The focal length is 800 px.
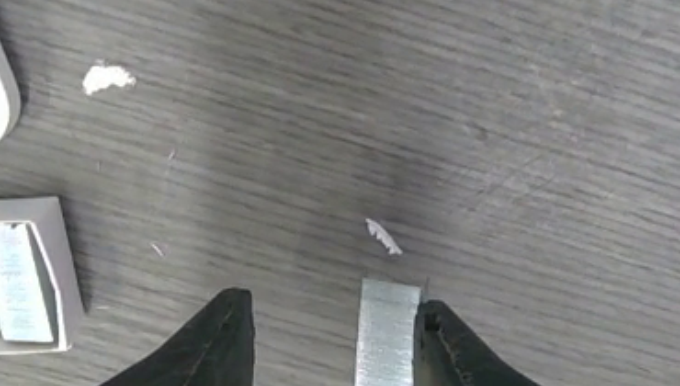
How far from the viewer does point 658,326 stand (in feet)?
0.570

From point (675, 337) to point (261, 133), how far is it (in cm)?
10.1

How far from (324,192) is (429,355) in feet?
0.197

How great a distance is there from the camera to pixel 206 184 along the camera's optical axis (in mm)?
165

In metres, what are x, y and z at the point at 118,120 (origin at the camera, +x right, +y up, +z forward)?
(-0.045, 0.014, 0.161)

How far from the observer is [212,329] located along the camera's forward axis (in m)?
0.117

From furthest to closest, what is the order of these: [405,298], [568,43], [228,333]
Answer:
[405,298] → [568,43] → [228,333]

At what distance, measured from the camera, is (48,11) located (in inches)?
6.05

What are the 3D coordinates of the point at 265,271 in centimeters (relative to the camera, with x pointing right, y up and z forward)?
(-1.6, -1.7, 17.2)

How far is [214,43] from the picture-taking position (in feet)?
0.508

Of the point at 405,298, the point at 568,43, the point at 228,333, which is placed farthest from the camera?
the point at 405,298

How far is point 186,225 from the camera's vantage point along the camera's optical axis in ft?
0.552

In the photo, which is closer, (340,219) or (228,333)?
(228,333)

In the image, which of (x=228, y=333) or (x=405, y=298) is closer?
(x=228, y=333)

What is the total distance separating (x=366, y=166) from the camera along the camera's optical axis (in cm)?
16.3

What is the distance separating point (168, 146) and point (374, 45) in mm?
46

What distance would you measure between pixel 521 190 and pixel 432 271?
0.026 meters

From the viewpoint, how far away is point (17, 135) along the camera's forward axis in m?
0.162

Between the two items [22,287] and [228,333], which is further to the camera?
[22,287]

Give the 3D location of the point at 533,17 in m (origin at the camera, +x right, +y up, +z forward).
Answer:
(0.037, 0.033, 0.151)

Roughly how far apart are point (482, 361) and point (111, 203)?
3.68 inches

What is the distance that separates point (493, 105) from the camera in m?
0.157

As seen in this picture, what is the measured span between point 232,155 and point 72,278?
0.143 ft
